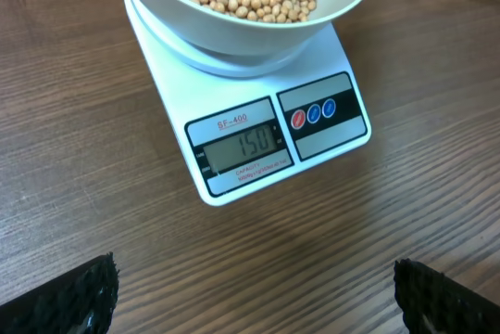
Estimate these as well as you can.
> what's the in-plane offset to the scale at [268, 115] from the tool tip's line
0.1 inches to the right and 0.3 inches up
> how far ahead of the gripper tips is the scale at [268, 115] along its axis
5.8 inches
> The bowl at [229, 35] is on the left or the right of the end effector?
left
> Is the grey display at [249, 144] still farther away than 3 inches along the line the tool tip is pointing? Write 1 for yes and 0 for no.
1
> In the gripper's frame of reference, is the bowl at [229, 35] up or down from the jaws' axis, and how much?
2.6 inches up
